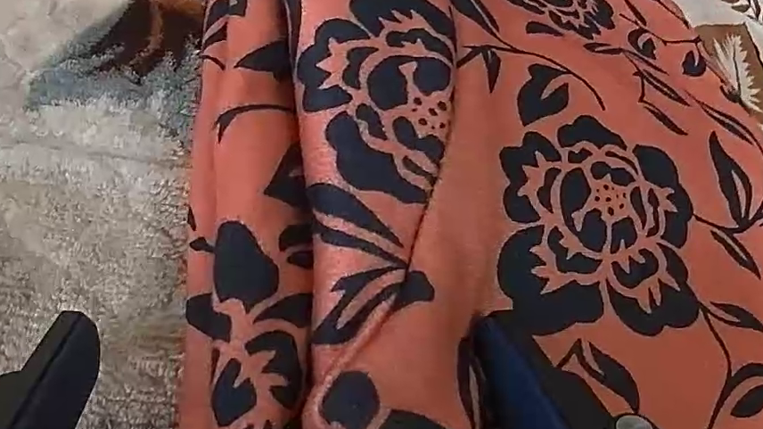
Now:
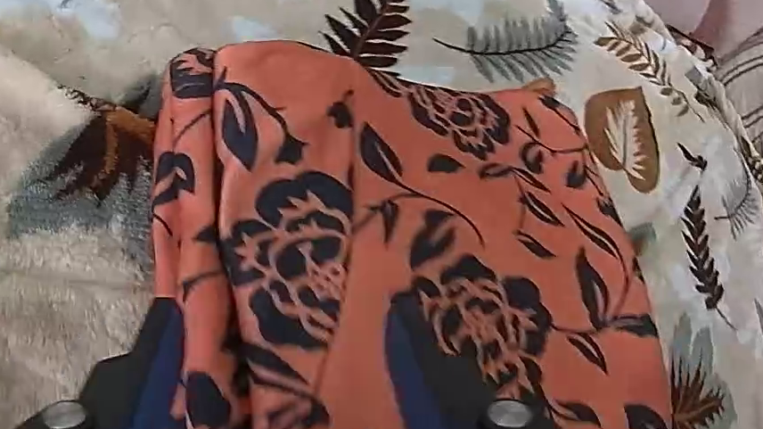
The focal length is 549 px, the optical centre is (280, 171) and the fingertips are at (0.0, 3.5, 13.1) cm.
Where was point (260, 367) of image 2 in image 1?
[333, 218]
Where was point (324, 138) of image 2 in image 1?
out of view
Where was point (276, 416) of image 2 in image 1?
[353, 286]
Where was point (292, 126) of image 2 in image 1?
out of view
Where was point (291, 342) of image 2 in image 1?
[379, 188]
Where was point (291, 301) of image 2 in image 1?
[384, 134]
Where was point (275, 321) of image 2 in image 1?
[360, 159]
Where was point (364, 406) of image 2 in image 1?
[473, 286]
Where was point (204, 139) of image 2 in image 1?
out of view
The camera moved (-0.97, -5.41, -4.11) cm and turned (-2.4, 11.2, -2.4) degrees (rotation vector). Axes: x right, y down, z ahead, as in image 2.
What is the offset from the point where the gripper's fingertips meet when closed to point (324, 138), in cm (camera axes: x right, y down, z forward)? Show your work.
Match in image 1: out of view, so can't triangulate
Depth by eye ≈ 20.3 cm
Right of the camera = (x − centre x) × depth ÷ focal length = (324 − 280) × 20.3 ÷ 549 = 1.6 cm
Down from the camera = (y − centre y) × depth ÷ focal length = (138 − 171) × 20.3 ÷ 549 = -1.2 cm
From the fingertips = (right, down, depth) − fingertips = (1.6, -1.2, 20.3) − (0.0, 3.5, 13.1) = (1.6, -4.7, 7.2) cm
Between the fingers? no
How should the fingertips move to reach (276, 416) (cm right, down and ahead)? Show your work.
Match in image 1: (353, 286)
Lens distortion: too large to triangulate
Depth by eye ≈ 14.6 cm
Right of the camera ≈ -0.1 cm
Down from the camera ≈ 7.0 cm
From the fingertips = (right, down, depth) − fingertips = (-0.1, 7.0, 14.6) − (0.0, 3.5, 13.1) = (-0.1, 3.5, 1.5) cm
Between the fingers? no
